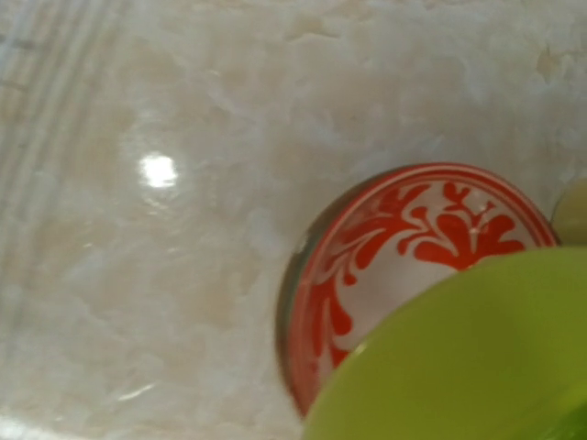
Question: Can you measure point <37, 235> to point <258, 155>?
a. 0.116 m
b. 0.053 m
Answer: a

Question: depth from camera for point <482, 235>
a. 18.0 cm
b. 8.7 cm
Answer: a

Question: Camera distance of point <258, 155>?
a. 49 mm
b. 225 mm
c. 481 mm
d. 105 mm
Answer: b

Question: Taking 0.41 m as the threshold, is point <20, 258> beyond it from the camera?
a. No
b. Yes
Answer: a

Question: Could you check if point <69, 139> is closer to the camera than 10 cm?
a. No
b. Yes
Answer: a

